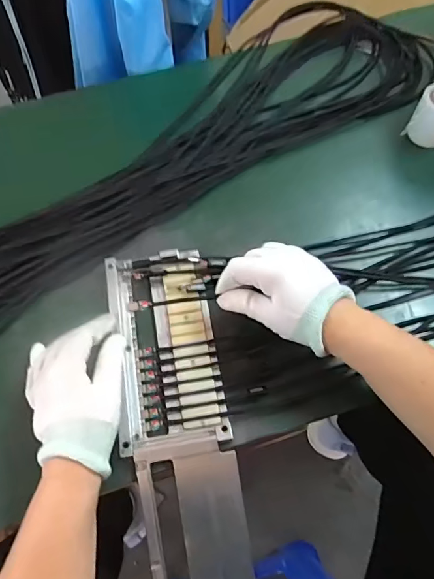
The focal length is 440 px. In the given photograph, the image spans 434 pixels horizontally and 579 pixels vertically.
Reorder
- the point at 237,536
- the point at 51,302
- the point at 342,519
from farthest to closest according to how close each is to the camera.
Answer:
the point at 342,519
the point at 51,302
the point at 237,536

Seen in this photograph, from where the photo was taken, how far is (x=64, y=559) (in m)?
0.293

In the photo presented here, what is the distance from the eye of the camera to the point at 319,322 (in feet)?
1.177

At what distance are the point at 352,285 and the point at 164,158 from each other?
0.259m

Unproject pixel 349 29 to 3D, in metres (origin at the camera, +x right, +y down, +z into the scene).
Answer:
(0.184, -0.361, 0.650)

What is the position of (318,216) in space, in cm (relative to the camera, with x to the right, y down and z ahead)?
(11.9, -8.5, 53.2)

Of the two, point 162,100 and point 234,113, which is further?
point 162,100

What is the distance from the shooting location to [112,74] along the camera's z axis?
659 millimetres

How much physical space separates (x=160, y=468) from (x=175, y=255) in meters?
0.216

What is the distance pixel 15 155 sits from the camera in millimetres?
614

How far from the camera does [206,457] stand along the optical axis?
0.378m

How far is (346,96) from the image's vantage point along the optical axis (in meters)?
0.602

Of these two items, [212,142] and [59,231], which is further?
[212,142]

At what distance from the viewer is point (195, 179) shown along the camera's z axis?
52.3 centimetres

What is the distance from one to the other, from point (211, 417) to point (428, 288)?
26.7cm

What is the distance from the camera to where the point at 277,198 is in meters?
0.532

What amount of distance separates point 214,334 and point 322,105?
34.6cm

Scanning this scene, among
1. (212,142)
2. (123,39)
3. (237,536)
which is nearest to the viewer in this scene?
(237,536)

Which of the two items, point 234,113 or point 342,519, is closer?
point 234,113

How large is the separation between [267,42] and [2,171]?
409 millimetres

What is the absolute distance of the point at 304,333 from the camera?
1.201 ft

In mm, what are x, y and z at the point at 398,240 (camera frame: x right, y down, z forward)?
(199, -53, 498)

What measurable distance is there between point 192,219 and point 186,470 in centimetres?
27.1
